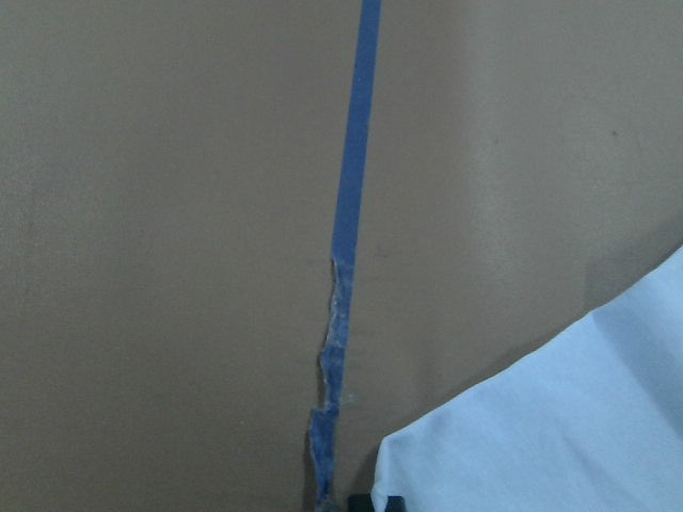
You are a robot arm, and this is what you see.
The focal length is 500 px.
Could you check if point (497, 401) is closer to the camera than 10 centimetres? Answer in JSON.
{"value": false}
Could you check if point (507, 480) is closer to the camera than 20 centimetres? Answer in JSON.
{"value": true}
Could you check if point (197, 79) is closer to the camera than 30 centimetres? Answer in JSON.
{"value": true}
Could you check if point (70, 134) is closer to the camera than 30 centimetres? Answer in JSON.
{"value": true}
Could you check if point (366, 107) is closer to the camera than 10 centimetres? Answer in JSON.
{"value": false}
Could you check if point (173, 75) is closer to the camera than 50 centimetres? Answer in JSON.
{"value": true}
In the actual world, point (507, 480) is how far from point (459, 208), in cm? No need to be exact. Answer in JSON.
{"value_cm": 11}
